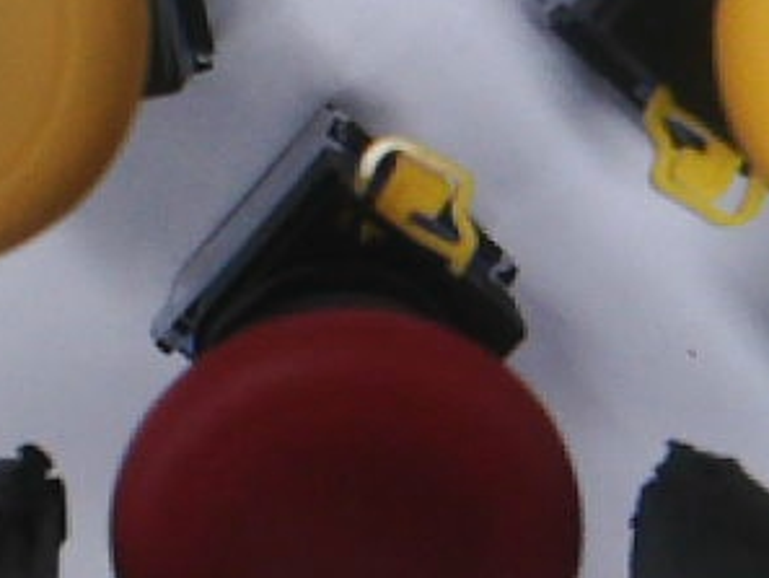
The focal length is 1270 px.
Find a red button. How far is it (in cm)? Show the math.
Pixel: (345, 501)
Opposite edges: (115, 528), (578, 528)
Span in the image = 578 - 115 = 463 px
Real span ≈ 3.7 cm
Distance from the camera = focal length * real span / span in the image = 1270 * 3.7 / 463 = 10.1 cm
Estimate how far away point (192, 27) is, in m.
0.144
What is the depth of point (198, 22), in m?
0.145
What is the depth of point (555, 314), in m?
0.176
